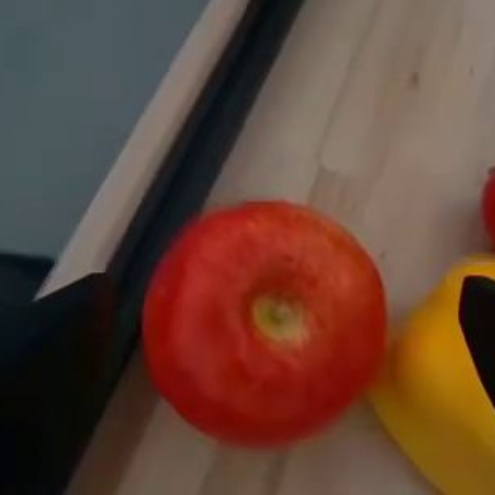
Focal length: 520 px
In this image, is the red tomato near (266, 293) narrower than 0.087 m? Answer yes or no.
yes
